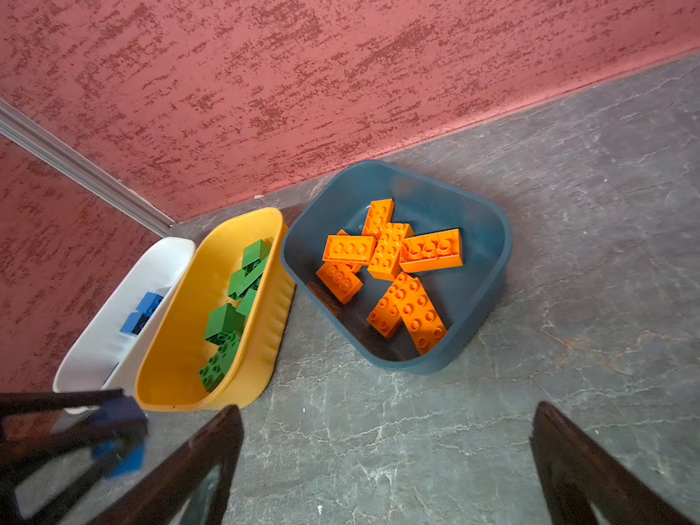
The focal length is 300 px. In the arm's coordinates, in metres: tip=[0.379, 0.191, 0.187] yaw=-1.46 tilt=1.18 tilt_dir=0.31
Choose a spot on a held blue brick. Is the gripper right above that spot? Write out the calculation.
Held blue brick: pixel (129, 460)
Where the gripper would land: (485, 467)
Offset right in the image ≈ -0.217 m
Offset up in the image ≈ 0.004 m
Image right, in the arm's axes = (cos(yaw), sin(yaw)) = (cos(-1.46), sin(-1.46)) = (0.111, -0.994)
Image up, in the arm's axes = (-sin(yaw), cos(yaw)) = (0.994, 0.111)
Move = offset right · image right + offset up · image up = -0.217 · (0.111, -0.994) + 0.004 · (0.994, 0.111) = (-0.020, 0.216) m
Target = tip + move = (0.379, 0.191) + (-0.020, 0.216) = (0.359, 0.407) m
Length of the move = √((-0.020)² + 0.216²) = 0.217 m
Lined up (within 0.02 m)? 0.217 ≥ 0.02, so no
